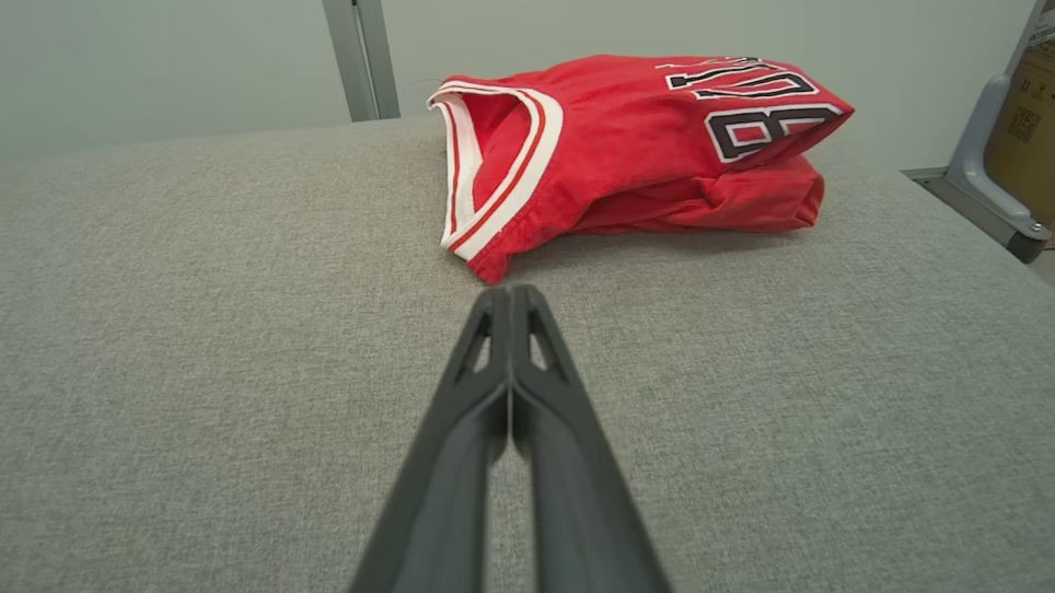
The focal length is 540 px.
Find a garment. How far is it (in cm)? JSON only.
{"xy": [609, 143], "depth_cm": 26.7}
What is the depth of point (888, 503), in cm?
18.0
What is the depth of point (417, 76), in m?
0.71
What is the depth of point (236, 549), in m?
0.18
